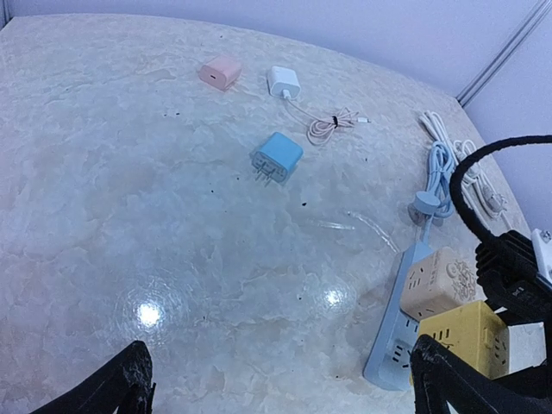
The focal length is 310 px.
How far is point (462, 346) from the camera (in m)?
0.17
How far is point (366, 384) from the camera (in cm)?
25.1
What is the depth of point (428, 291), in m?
0.24
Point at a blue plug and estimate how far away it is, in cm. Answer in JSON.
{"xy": [277, 159], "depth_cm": 32.3}
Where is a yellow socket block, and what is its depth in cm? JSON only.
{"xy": [470, 329], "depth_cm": 16.8}
